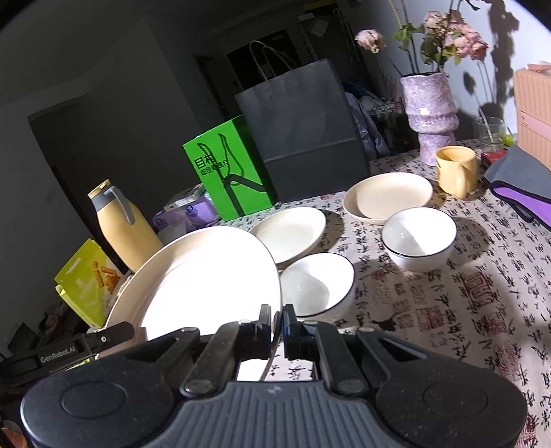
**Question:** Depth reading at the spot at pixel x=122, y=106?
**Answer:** Depth: 8.4 feet.

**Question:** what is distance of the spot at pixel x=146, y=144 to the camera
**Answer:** The spot at pixel x=146, y=144 sits about 9.3 feet away.

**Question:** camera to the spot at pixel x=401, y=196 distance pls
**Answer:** 1.7 feet or so.

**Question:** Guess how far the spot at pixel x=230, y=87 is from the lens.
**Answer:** Roughly 13.0 feet from the viewpoint.

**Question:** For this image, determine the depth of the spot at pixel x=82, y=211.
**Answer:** The depth is 8.1 feet.

